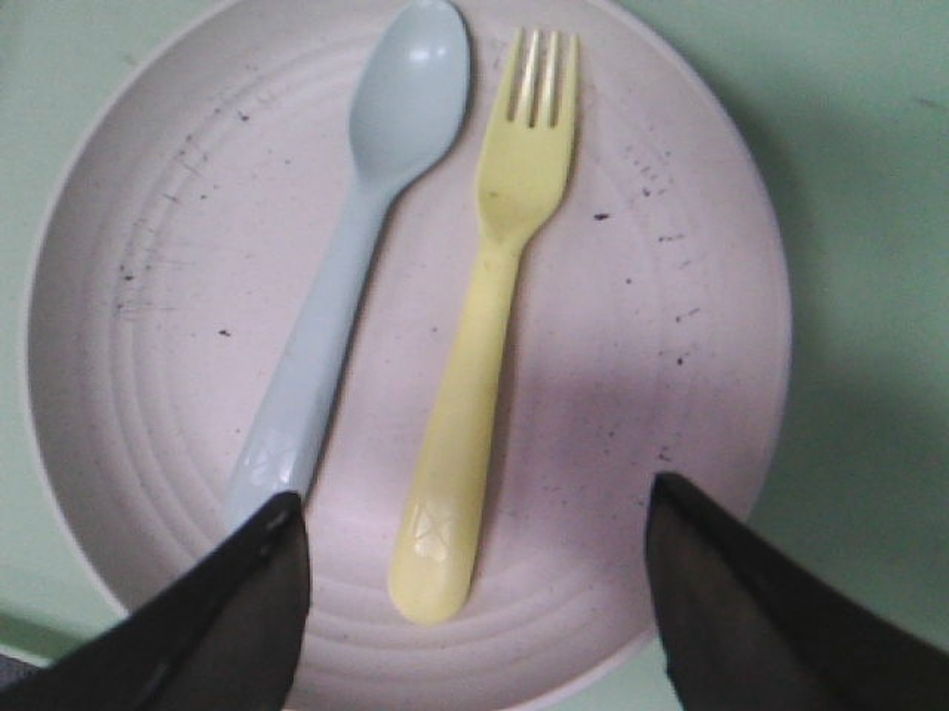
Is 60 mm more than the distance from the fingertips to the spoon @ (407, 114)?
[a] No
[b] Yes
a
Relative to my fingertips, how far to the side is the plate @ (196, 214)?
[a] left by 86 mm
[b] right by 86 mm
a
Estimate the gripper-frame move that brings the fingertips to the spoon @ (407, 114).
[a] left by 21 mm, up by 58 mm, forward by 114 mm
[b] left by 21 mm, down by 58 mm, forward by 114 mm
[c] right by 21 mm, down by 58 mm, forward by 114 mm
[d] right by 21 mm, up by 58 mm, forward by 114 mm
a
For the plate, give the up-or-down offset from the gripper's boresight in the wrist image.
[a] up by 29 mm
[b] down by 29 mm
a
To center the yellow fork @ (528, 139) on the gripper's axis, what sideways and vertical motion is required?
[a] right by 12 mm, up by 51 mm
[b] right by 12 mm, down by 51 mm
a
